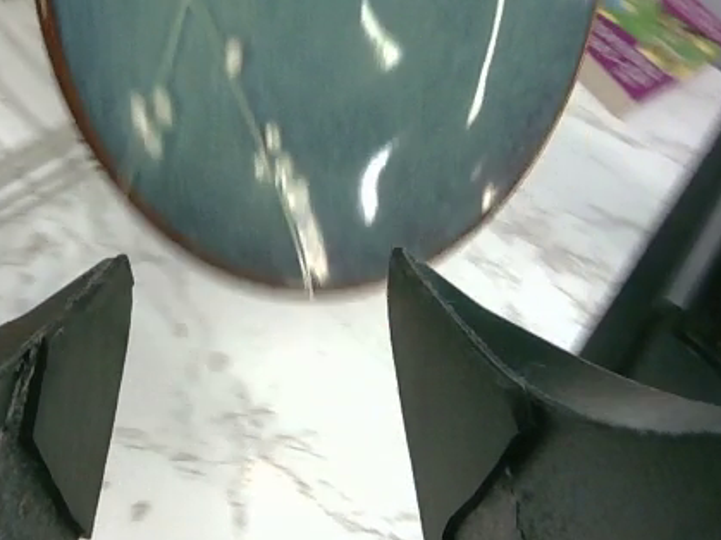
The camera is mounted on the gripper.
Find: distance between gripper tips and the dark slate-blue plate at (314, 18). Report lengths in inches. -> 3.7
